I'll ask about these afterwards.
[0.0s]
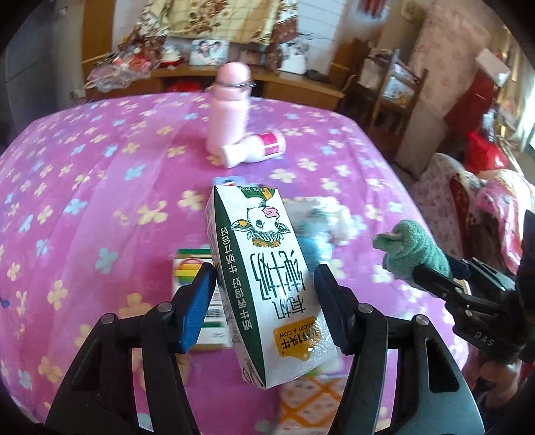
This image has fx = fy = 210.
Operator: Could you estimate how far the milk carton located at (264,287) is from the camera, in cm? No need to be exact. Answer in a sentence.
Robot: The milk carton located at (264,287) sits about 10 cm away.
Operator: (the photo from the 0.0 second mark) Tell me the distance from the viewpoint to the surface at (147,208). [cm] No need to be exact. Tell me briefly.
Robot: About 26 cm from the camera.
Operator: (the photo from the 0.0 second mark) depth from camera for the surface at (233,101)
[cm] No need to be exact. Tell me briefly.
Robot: About 28 cm from the camera.
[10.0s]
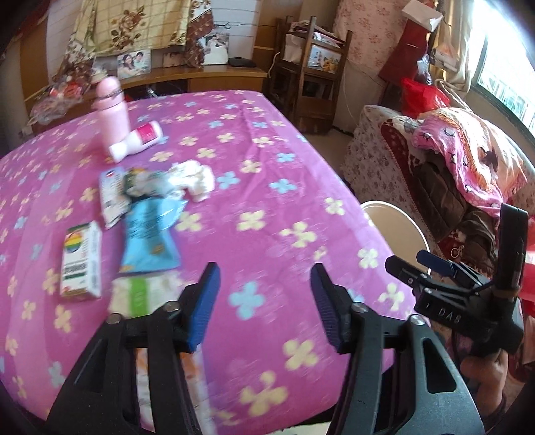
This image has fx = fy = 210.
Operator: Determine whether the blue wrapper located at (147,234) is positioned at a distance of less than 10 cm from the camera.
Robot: no
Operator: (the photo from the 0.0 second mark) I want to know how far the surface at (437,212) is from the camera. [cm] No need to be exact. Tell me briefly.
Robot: Around 73 cm.
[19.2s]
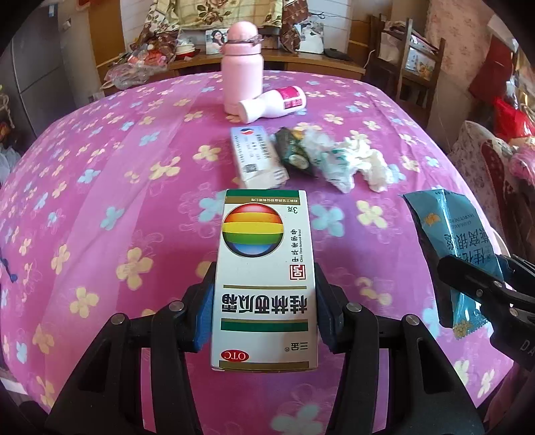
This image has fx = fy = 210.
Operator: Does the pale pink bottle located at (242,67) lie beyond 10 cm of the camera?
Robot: yes
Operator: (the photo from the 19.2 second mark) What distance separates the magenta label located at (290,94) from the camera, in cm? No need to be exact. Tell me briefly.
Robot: About 29 cm from the camera.
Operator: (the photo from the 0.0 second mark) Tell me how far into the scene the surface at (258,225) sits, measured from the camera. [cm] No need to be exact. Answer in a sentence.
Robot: The surface at (258,225) sits about 12 cm away.
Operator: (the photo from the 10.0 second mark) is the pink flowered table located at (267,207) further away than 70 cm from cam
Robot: no
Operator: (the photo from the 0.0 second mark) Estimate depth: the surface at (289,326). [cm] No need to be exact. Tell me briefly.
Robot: 9 cm from the camera.
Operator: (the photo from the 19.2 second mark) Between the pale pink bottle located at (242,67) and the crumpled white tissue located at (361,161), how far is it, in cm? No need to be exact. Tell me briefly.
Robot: Just about 22 cm.
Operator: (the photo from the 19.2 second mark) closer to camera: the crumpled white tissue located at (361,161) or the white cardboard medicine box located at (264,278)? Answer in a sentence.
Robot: The white cardboard medicine box is nearer.
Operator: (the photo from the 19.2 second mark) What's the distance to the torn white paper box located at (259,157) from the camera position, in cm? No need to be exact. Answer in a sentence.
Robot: I'd say 22 cm.
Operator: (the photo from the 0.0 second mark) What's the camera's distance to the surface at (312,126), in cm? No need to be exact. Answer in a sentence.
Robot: The depth is 53 cm.
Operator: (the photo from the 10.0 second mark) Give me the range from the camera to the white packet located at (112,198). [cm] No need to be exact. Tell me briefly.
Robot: Looks like 25 cm.
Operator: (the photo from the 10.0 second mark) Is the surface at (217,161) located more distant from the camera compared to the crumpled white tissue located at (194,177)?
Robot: yes
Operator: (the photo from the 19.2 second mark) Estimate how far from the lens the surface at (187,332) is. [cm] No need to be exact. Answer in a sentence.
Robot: Its depth is about 7 cm.
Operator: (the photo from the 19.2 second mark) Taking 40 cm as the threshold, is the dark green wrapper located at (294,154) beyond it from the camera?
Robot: no
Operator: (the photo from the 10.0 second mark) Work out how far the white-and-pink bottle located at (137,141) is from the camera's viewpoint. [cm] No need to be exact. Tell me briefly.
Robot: About 32 cm.
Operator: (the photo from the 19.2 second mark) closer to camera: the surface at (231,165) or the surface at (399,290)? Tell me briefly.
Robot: The surface at (399,290), I think.
